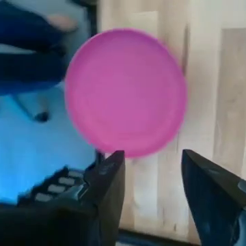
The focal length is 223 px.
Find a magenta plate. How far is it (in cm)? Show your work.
Position in the image: (125, 92)
Opposite edges: (125, 28), (125, 155)
Apparent size = 155 - 28 = 127 px
Physical size: about 19.1 cm
Depth = focal length * physical size / apparent size = 223 * 19.1 / 127 = 33.5 cm
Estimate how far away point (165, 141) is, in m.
0.331
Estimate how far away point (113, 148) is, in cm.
36.7
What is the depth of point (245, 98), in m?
0.314
